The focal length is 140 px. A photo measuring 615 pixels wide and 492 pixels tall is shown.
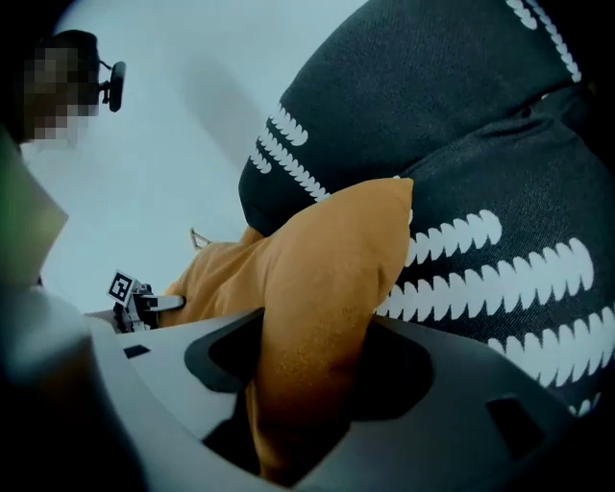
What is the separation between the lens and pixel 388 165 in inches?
9.41

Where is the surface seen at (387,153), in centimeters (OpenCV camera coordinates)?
(14.0, -16.3, 22.2)

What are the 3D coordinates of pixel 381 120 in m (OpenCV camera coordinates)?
(0.119, -0.205, 0.186)

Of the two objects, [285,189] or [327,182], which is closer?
[327,182]

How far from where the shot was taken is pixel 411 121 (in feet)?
0.54

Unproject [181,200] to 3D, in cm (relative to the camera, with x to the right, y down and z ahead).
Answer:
(-77.7, -26.0, 69.4)

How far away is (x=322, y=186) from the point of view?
1.092ft

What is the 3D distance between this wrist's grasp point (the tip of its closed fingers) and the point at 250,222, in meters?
0.43

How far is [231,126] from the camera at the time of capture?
0.32 meters

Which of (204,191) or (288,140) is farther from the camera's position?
(204,191)

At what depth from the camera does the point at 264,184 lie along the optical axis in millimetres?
398

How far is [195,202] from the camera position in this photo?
2.234 feet

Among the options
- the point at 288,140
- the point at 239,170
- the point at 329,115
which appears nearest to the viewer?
the point at 329,115

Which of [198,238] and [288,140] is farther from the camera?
[198,238]

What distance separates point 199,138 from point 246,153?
193mm

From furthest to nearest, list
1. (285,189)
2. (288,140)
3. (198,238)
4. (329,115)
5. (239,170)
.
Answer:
(198,238) > (239,170) > (285,189) > (288,140) > (329,115)

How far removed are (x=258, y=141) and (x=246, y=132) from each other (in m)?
0.07

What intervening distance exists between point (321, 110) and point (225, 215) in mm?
709

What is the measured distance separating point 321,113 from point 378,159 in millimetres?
137

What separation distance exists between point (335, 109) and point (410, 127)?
0.432ft

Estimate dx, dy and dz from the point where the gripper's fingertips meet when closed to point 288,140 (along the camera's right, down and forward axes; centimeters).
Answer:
(-4.1, -28.0, 17.6)

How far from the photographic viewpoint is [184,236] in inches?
31.99

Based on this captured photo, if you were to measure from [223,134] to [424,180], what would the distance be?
0.53 metres

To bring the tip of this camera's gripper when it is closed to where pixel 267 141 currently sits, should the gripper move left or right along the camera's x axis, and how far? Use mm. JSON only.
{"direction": "left", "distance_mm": 96}

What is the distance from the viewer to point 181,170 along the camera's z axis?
1.614ft

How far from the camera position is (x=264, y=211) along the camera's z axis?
1.545 feet
